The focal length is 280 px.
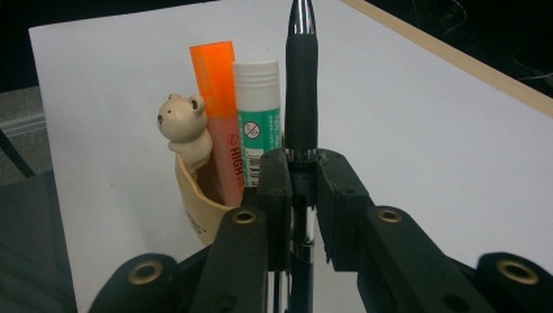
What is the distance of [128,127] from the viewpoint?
0.278 meters

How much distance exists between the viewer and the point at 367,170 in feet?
0.860

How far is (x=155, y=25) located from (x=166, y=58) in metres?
0.097

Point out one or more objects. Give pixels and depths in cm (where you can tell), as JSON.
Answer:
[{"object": "glue stick", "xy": [257, 106], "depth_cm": 15.3}, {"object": "black pen", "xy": [300, 85]}]

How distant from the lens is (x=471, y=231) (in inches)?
8.94

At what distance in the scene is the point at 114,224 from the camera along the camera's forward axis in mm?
209

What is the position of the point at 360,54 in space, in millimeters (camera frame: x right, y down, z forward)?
(123, -148, 410)

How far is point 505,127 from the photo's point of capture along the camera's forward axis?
32.0 cm

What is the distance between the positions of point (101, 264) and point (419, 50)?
477 mm

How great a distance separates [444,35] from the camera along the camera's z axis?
166.7 cm

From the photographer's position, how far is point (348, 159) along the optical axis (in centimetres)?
27.0

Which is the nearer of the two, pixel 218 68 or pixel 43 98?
pixel 218 68

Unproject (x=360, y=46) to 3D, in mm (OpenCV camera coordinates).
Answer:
(127, -165, 425)

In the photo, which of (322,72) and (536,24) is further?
(536,24)

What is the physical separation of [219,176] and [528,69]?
1713 millimetres

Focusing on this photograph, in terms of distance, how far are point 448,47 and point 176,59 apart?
1.420 ft

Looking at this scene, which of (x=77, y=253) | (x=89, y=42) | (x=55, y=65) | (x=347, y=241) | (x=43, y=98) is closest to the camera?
(x=347, y=241)

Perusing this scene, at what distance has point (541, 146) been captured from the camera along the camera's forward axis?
30.2 centimetres
